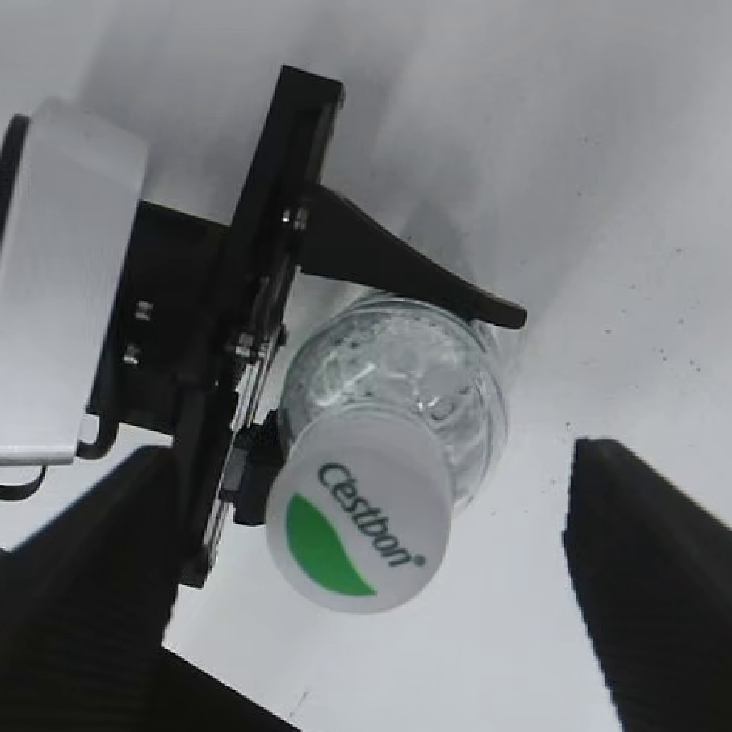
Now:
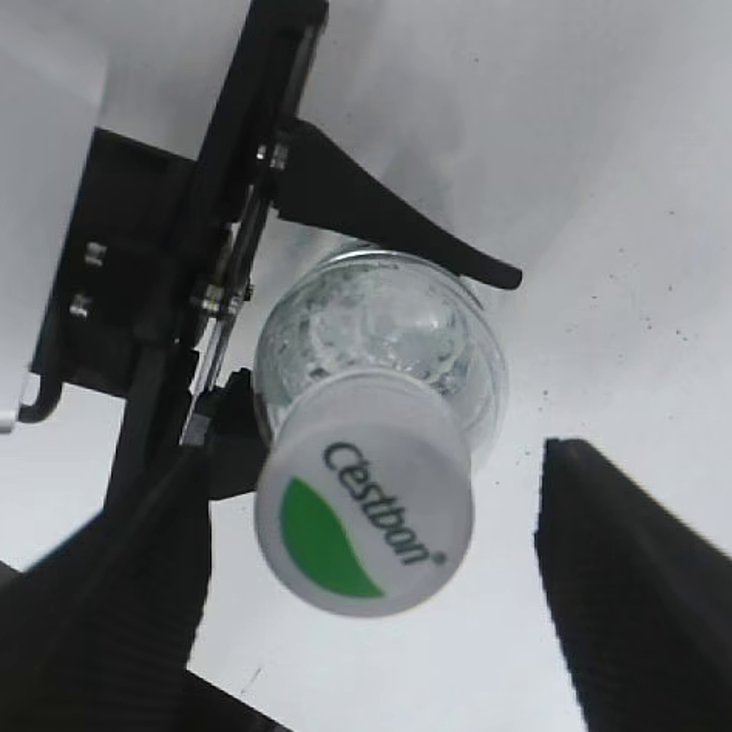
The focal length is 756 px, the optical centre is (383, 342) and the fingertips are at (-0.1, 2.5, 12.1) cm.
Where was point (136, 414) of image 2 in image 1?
[182, 449]
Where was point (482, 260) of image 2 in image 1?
[490, 303]
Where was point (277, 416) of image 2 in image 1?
[293, 445]
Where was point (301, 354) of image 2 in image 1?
[317, 390]
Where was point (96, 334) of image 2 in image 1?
[145, 379]
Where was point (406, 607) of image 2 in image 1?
[396, 604]
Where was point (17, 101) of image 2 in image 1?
[74, 191]
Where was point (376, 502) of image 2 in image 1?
[363, 513]
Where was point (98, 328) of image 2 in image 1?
[146, 374]
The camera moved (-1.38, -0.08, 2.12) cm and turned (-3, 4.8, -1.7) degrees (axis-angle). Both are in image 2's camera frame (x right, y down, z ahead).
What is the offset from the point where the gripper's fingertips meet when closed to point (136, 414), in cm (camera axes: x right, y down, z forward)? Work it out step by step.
Same point in image 1: (182, 449)
Lens distortion: small
Without the rotation = (182, 449) rotated by (3, -4.8, 1.7) degrees = (111, 404)
Disparity in x = 111 - 136 = -25 px
Pixels from centre = 111 - 383 = -272 px
Depth = (focal length · move right - pixels from centre · move ahead) / disparity = (756 · (-1.38) - (-272) · 2.12) / (-25) = (-1043.28 - (-576.64)) / (-25) = -466.64 / (-25) = 18.7 cm
Right of the camera = (x - centre x) · depth / focal length = (136 - 383) · 18.7 / 756 = -6.1 cm
Down from the camera = (y - centre y) · depth / focal length = (414 - 342) · 18.7 / 756 = 1.8 cm
From the fingertips = (right, down, depth) - fingertips = (-6.1, 1.8, 18.7) - (-0.1, 2.5, 12.1) = (-6.0, -0.7, 6.6) cm
Between the fingers? no
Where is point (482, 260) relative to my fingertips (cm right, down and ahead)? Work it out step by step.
Same point in image 1: (490, 303)
Lens distortion: small
Without the rotation = (490, 303) rotated by (3, -4.8, 1.7) degrees = (428, 266)
Disparity in x = 428 - 482 = -54 px
Pixels from centre = 428 - 383 = 45 px
Depth = (focal length · move right - pixels from centre · move ahead) / disparity = (756 · (-1.38) - 45 · 2.12) / (-54) = (-1043.28 - 95.4) / (-54) = -1138.68 / (-54) = 21.1 cm
Right of the camera = (x - centre x) · depth / focal length = (482 - 383) · 21.1 / 756 = 2.8 cm
Down from the camera = (y - centre y) · depth / focal length = (260 - 342) · 21.1 / 756 = -2.3 cm
From the fingertips = (right, down, depth) - fingertips = (2.8, -2.3, 21.1) - (-0.1, 2.5, 12.1) = (2.9, -4.8, 9.0) cm
Between the fingers? no
